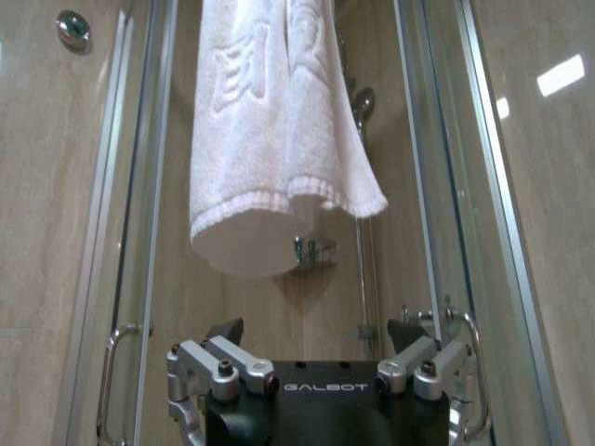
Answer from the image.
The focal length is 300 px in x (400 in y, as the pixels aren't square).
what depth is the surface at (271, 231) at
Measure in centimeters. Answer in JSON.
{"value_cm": 41.3}

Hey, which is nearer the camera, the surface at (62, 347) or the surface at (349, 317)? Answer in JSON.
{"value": "surface at (62, 347)"}

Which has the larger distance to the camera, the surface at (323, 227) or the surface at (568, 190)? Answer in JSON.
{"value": "surface at (323, 227)"}

